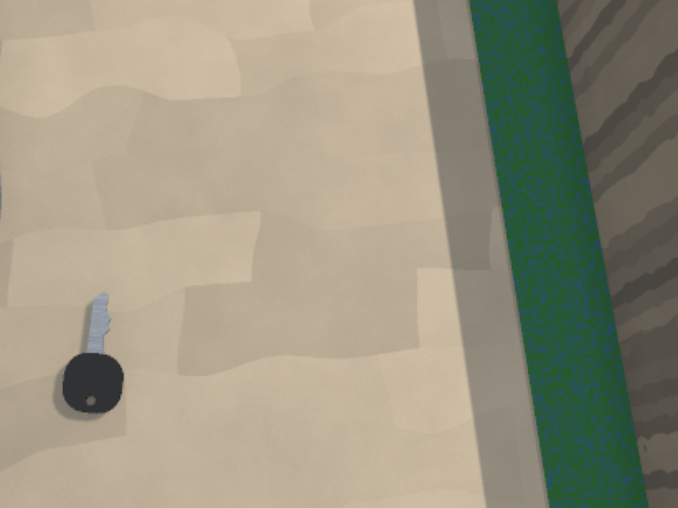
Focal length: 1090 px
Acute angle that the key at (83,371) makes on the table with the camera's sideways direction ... 86°
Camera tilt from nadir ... 15°
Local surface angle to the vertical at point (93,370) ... 90°
